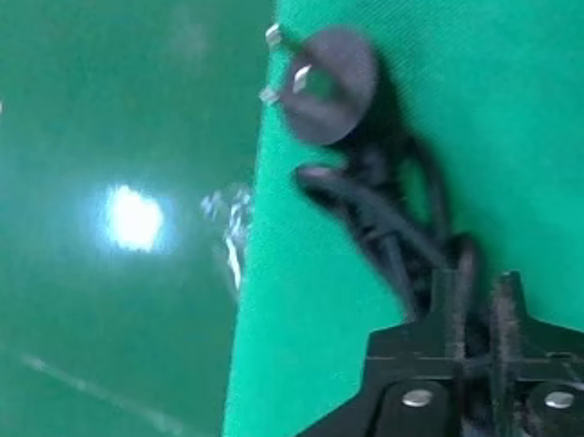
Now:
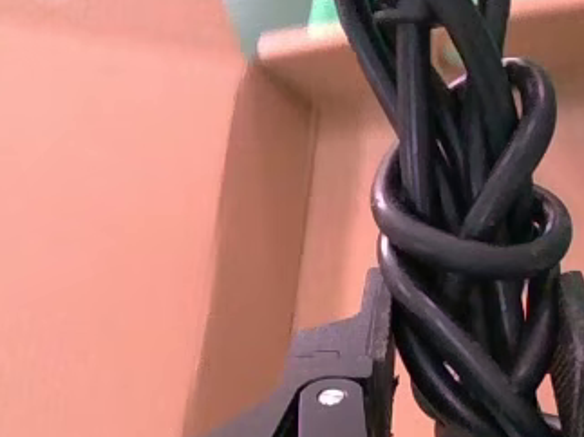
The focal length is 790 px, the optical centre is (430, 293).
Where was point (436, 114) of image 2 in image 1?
moved
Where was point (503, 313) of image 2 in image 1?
moved
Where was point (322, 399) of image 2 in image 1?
on the gripper
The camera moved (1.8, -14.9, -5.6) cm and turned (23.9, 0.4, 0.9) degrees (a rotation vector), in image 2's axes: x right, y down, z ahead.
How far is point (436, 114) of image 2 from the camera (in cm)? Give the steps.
In image 1: it moved, so can't triangulate
Depth ≈ 14.7 cm
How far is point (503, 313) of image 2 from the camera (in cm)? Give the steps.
In image 1: it moved, so can't triangulate
Depth ≈ 15.1 cm
